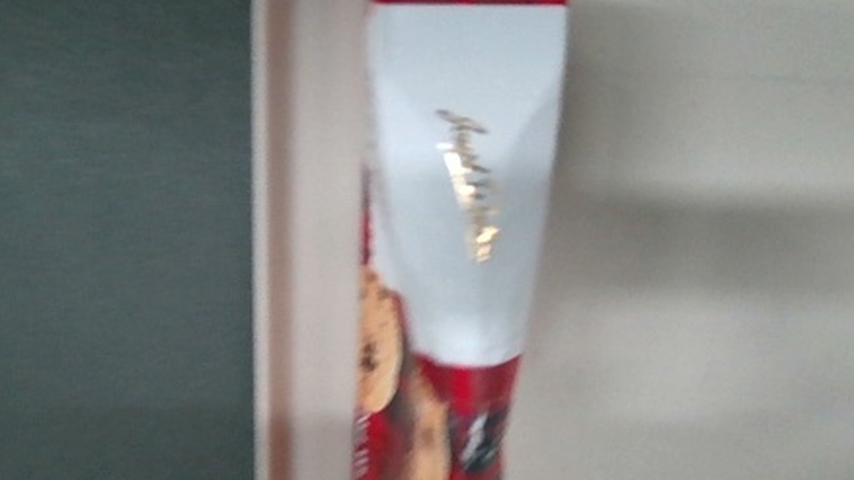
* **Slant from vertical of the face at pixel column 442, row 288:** 68°
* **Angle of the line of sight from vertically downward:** 7°
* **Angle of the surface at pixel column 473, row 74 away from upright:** 85°
